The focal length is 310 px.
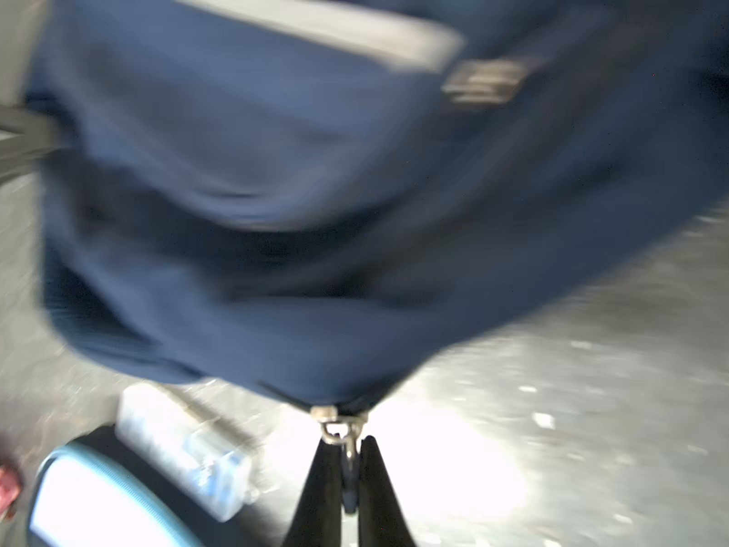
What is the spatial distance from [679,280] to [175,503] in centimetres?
30.7

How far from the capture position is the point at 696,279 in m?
0.132

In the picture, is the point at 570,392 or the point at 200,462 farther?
the point at 200,462

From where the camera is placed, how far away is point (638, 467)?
0.140 metres

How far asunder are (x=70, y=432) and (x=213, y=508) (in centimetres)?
21.2

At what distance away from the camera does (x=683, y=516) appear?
135 millimetres

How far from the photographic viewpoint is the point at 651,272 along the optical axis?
13.7 centimetres

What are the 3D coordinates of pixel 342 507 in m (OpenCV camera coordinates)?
(-0.006, 0.054, 0.075)

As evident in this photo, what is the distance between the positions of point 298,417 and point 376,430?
53 mm

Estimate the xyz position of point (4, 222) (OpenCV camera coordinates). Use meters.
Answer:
(-0.424, -0.057, 0.340)

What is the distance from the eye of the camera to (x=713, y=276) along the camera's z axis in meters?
0.131

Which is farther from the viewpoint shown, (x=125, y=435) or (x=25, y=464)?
(x=25, y=464)

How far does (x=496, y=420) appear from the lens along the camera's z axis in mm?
159

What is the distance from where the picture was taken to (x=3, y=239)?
0.342 m

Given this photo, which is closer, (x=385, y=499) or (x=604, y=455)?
(x=385, y=499)

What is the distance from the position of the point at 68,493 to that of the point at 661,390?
1.250 ft

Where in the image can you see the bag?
[260,188]

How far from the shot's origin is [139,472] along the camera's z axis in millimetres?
216
